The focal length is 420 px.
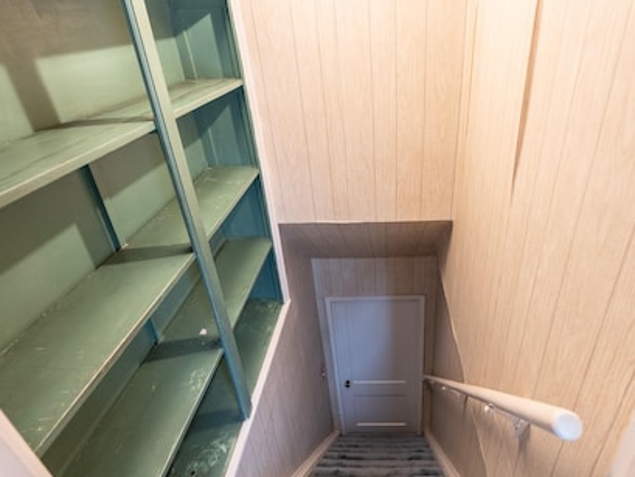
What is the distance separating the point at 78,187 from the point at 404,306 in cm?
288

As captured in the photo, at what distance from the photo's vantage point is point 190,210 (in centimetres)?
139

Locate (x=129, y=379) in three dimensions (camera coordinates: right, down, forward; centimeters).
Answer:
(-65, 51, 156)

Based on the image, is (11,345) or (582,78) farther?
(11,345)

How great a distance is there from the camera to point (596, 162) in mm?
732

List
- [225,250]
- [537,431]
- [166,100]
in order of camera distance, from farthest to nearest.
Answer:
1. [225,250]
2. [166,100]
3. [537,431]

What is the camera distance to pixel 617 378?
628 millimetres

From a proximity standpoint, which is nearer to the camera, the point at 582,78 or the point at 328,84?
the point at 582,78

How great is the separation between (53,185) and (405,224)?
1.84 metres

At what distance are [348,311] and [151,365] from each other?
237 cm

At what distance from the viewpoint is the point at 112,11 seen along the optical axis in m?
1.53

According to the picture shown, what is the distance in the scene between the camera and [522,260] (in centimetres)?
115

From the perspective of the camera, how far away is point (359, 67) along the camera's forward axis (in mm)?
2161

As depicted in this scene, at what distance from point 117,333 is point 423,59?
1.81 m

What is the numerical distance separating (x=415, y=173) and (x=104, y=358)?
1836mm

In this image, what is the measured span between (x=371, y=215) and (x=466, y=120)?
2.65 feet

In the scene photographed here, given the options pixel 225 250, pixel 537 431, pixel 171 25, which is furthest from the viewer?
pixel 225 250

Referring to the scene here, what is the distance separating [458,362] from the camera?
2.48 meters

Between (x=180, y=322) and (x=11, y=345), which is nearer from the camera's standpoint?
(x=11, y=345)

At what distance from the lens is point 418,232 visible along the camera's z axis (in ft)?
8.99

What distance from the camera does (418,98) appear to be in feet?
7.15

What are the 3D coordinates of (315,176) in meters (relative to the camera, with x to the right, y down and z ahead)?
(0.01, -0.35, 2.49)

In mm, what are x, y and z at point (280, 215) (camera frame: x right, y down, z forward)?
(-205, -134, 2627)
